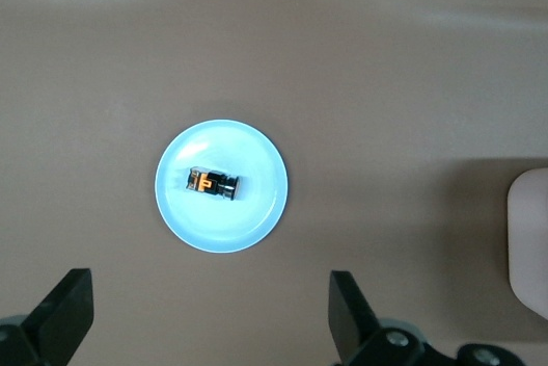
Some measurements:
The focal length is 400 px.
- Give me the fingertip distance to the blue plate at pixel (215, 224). Measure in inches. Round it. Reply in plain English.
- 16in from the fingertips.
